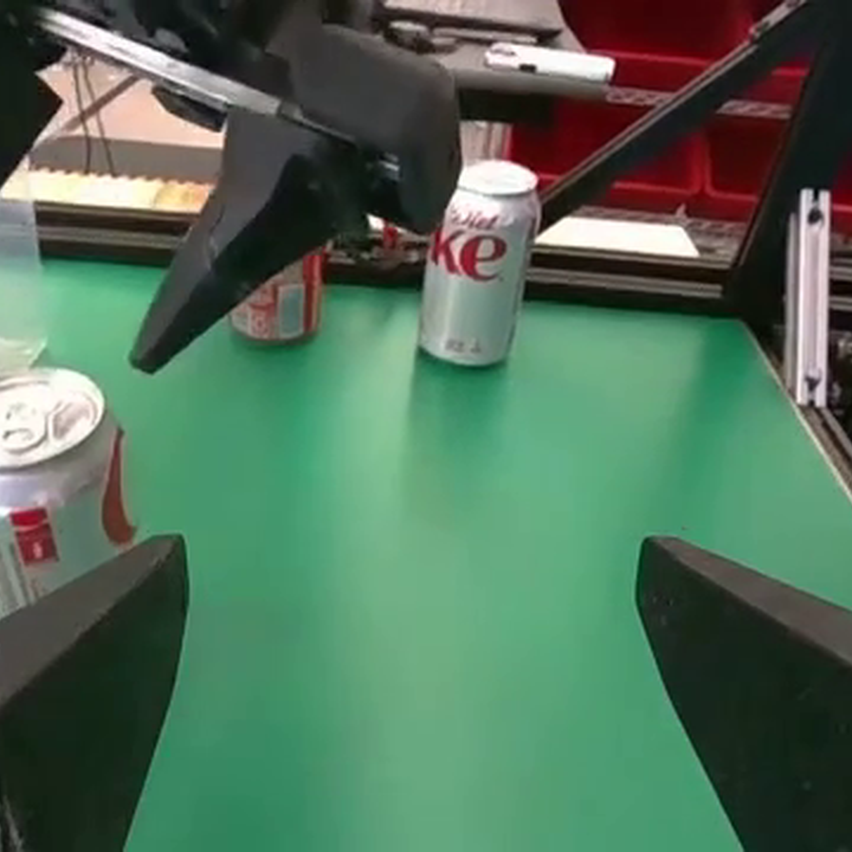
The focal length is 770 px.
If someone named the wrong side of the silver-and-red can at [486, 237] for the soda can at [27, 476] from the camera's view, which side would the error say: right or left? right
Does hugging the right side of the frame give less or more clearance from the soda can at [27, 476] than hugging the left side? more
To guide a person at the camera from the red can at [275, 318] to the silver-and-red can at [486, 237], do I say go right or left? right
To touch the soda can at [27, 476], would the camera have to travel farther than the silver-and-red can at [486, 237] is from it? no
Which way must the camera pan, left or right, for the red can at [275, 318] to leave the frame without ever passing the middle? right
